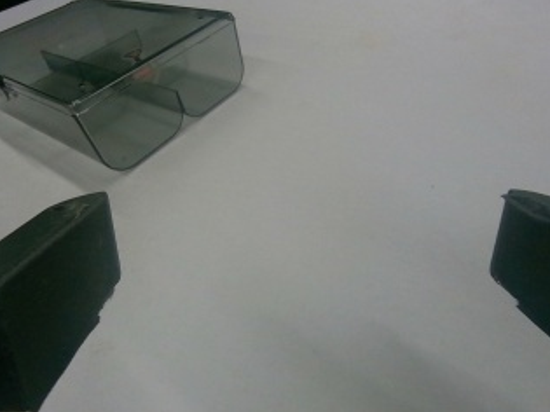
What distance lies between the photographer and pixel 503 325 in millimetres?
127

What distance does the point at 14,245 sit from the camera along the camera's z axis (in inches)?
2.58

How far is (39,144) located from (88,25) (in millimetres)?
143

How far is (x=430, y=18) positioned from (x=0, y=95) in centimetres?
32.8

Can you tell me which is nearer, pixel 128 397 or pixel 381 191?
pixel 128 397

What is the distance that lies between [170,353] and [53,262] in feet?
0.28

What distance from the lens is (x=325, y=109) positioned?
0.781 ft

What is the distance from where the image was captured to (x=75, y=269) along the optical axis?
73 millimetres

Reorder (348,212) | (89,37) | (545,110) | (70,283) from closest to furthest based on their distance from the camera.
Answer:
(70,283) < (348,212) < (545,110) < (89,37)

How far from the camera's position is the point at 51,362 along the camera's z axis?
6.6 centimetres

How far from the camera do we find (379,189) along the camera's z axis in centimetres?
18.2

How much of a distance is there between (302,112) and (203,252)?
0.12 m

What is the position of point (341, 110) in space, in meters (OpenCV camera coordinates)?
(0.041, -0.059, 0.234)

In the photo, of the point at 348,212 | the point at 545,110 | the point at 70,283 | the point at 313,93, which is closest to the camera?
the point at 70,283

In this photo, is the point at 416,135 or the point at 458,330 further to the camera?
the point at 416,135

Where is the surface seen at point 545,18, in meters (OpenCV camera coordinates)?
(0.200, -0.139, 0.277)

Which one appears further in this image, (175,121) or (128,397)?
(175,121)

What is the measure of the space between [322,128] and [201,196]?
3.23 inches

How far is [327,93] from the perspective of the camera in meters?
0.25

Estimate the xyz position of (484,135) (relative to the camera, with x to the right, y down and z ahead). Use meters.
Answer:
(0.110, -0.037, 0.197)

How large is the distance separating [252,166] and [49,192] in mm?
121

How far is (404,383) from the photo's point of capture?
0.12 m

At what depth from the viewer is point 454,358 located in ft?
0.40
